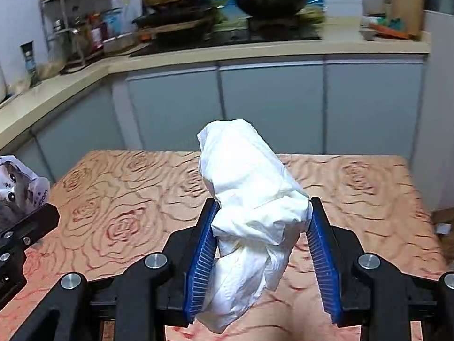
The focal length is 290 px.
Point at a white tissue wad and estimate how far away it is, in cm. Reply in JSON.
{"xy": [258, 223], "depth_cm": 9.4}
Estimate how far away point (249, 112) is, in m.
1.03
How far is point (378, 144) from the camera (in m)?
1.07
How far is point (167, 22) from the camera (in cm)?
102.9
